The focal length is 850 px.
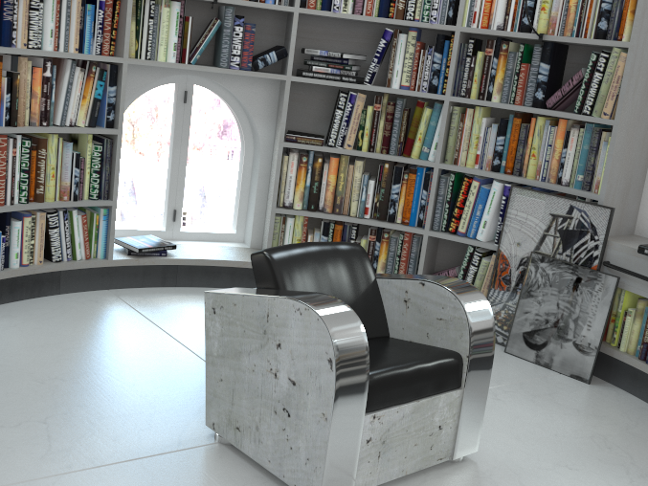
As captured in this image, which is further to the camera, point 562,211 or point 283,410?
point 562,211

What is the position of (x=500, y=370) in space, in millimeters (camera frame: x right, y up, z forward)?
(876, -636, 4275)

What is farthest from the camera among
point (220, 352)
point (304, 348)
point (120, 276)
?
point (120, 276)

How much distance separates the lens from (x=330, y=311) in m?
2.70

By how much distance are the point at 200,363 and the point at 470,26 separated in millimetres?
2347

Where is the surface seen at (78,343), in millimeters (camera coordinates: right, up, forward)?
(-1129, -465, 3878)

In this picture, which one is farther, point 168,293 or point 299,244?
point 168,293

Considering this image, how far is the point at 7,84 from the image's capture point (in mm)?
4020

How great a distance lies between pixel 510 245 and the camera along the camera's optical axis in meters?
4.62

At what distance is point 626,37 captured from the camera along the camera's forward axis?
13.7 ft

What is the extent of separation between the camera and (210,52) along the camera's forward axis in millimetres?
4963

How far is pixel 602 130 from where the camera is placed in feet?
14.3

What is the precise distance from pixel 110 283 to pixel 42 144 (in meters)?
0.89

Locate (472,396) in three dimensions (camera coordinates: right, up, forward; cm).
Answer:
(54, -56, 314)

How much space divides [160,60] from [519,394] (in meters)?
2.55

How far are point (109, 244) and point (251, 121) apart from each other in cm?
121

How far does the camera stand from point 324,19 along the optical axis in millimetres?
5046

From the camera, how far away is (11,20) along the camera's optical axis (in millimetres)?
4004

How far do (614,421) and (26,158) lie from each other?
3059mm

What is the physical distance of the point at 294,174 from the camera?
495 cm

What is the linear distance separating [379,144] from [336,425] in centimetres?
256

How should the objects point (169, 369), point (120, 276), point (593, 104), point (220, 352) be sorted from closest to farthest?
point (220, 352), point (169, 369), point (593, 104), point (120, 276)

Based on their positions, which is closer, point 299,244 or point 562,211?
point 299,244
